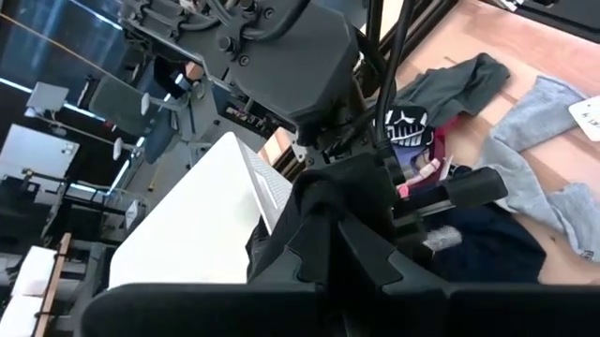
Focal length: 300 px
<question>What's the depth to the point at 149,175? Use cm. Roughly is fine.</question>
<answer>About 405 cm.</answer>
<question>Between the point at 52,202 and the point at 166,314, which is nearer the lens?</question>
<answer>The point at 166,314, I think.</answer>
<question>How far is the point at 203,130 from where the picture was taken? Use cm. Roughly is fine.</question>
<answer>Around 341 cm.</answer>
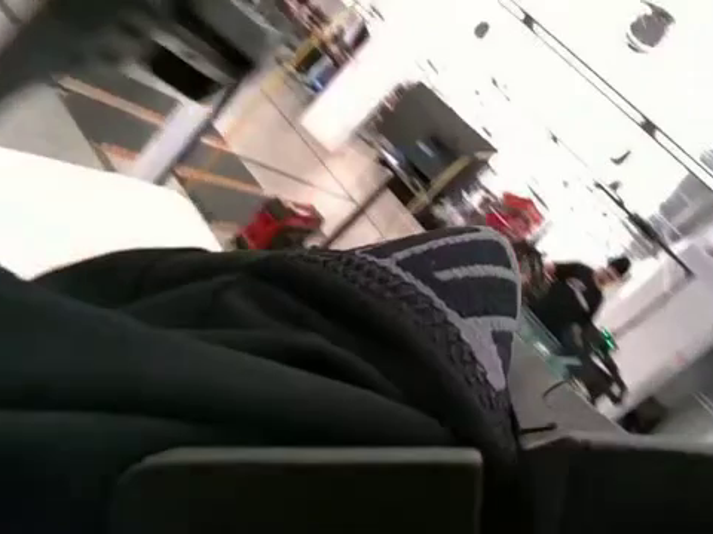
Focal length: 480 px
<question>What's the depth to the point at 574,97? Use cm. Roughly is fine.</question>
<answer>About 373 cm.</answer>
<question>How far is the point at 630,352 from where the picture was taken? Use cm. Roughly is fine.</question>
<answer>Around 381 cm.</answer>
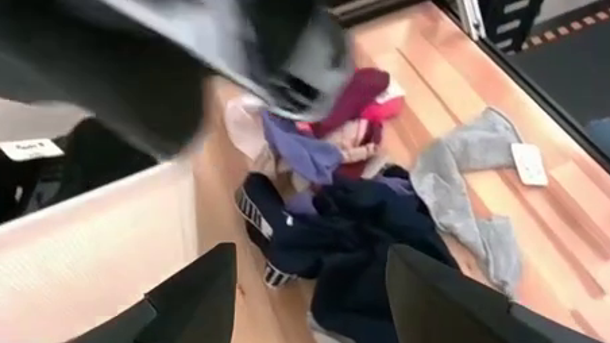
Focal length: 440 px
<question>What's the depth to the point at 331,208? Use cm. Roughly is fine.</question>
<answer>About 42 cm.</answer>
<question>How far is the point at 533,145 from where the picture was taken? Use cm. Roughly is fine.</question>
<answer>Around 52 cm.</answer>
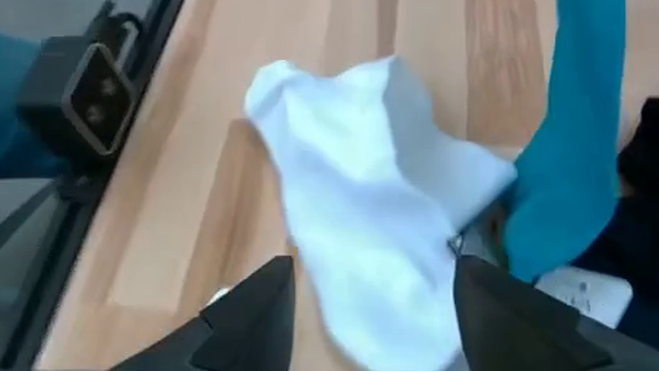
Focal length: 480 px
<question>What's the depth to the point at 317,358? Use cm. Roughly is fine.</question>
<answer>About 20 cm.</answer>
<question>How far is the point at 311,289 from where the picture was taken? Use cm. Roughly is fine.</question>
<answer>Around 22 cm.</answer>
